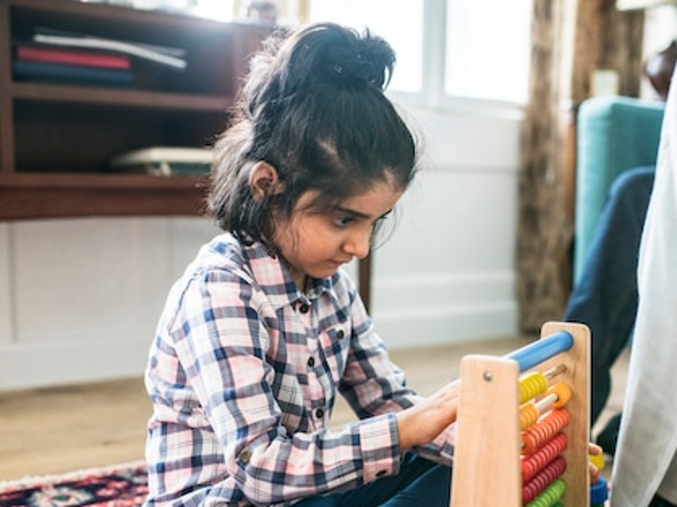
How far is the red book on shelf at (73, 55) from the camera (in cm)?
188.2
